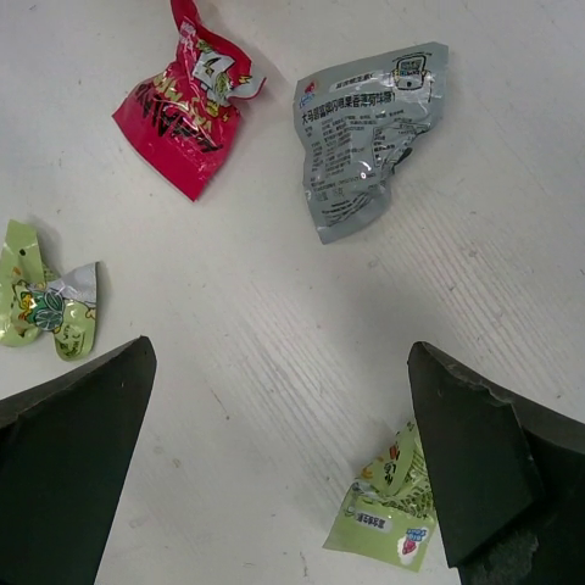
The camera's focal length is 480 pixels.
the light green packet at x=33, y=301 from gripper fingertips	222mm
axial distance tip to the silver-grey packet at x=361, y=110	161mm
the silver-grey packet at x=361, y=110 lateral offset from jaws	38mm right
